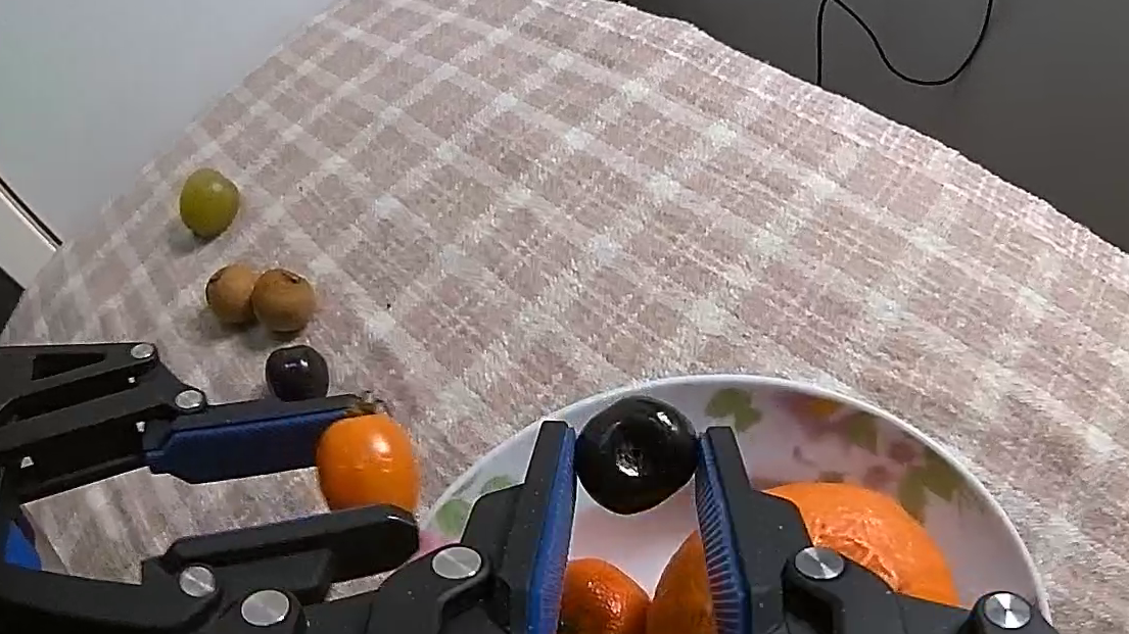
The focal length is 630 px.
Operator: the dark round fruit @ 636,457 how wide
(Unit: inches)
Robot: 0.9
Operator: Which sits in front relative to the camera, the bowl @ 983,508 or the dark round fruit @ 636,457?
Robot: dark round fruit
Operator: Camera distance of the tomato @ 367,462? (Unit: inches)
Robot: 4.9
